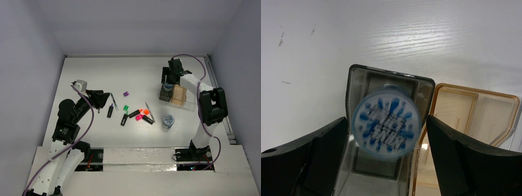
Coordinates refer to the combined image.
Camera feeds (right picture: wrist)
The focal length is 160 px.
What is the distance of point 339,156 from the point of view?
12.5 centimetres

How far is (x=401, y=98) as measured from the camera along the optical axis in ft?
0.458

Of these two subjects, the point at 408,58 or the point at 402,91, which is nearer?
the point at 402,91

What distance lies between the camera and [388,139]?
0.477 feet

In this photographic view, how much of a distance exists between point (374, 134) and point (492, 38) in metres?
0.188

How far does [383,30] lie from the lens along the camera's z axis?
0.199 metres

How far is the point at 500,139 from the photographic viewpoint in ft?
0.726

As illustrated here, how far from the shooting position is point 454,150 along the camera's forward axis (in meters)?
0.081

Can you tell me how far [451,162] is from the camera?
0.086 m

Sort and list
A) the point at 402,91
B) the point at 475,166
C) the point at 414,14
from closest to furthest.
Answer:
the point at 475,166
the point at 402,91
the point at 414,14

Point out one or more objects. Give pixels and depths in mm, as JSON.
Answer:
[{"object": "grey holder", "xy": [388, 73], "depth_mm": 147}]

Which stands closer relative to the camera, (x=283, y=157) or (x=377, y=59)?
(x=283, y=157)

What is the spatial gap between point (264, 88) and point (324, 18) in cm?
12.1

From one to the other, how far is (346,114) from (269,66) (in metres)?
0.141

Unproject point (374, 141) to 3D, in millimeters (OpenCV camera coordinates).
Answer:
(-16, 38, 146)

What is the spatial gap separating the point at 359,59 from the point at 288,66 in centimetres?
9.3

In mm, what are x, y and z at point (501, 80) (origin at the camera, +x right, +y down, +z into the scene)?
(144, -25, 210)

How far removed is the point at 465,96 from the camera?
212mm
